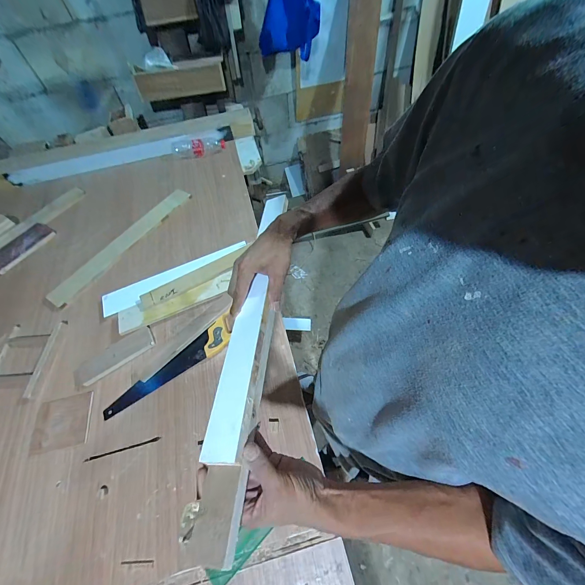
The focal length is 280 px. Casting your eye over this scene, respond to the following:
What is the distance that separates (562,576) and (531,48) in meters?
0.388

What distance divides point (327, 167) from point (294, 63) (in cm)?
66.5

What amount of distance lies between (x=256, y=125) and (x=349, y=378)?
1299 mm

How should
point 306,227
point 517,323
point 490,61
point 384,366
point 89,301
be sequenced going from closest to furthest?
point 517,323, point 490,61, point 384,366, point 306,227, point 89,301

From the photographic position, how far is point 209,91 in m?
1.308

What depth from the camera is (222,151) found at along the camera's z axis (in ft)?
3.915

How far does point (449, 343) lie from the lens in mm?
215

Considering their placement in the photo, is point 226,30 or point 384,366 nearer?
point 384,366

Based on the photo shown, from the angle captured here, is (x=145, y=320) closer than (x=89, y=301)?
Yes

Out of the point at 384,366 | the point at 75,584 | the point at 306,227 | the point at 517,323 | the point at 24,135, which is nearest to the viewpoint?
the point at 517,323

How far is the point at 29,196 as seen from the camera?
116.1 cm

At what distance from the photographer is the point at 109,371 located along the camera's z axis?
2.320 feet

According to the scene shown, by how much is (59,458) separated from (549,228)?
0.904 m

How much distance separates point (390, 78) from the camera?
1.620 metres

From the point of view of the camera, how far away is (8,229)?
3.196ft

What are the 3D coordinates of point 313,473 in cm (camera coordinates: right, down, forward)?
(2.7, 22.6, 34.4)

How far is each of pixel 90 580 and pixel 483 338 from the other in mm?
781

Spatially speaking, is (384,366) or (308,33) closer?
(384,366)

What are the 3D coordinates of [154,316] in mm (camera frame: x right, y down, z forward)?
(-382, 65, 765)

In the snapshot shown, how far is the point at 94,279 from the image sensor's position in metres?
0.864

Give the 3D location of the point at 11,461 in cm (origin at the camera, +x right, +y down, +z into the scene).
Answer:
(-62.8, 37.9, 61.8)

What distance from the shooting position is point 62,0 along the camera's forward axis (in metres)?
0.975

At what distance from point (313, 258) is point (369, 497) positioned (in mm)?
1535
